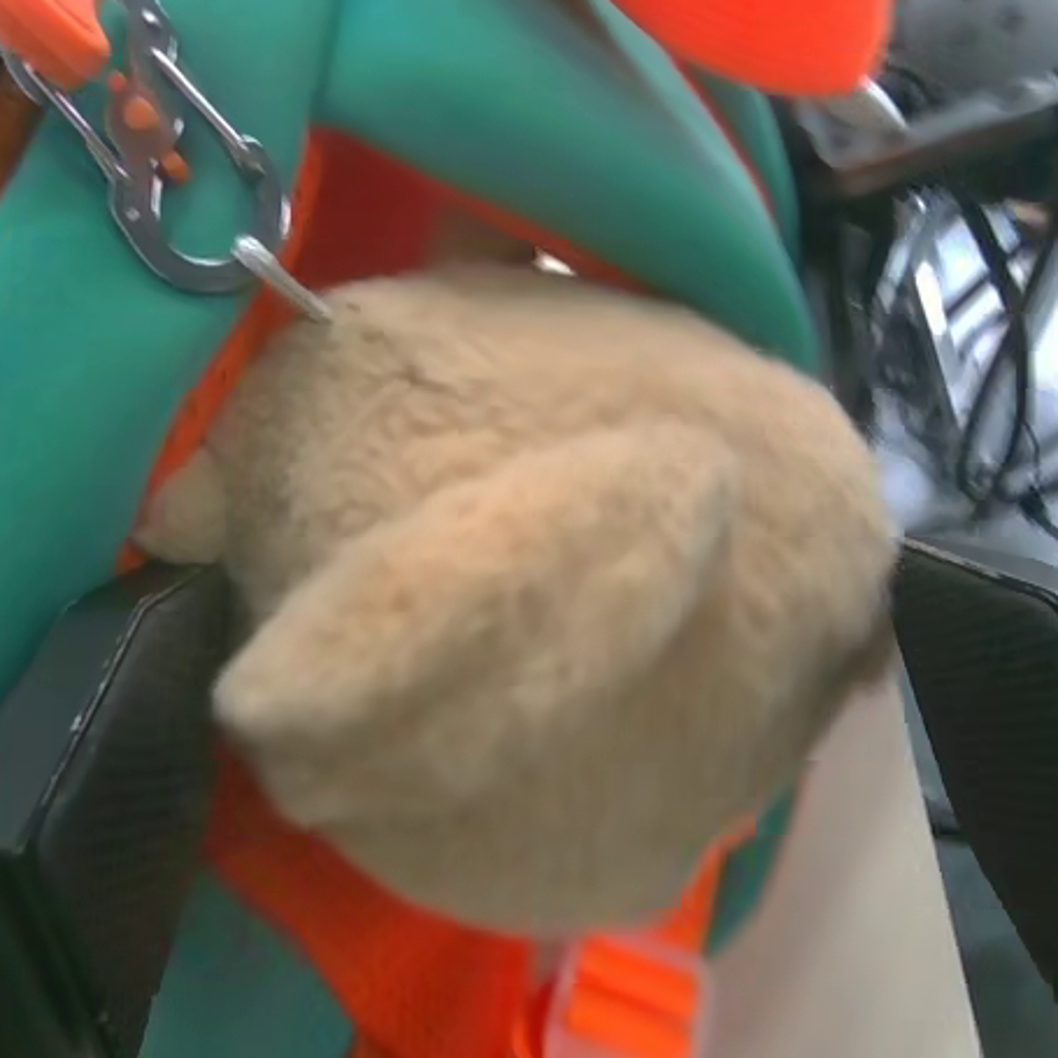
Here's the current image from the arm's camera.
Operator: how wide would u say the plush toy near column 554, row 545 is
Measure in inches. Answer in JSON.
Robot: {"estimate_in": 2.6}
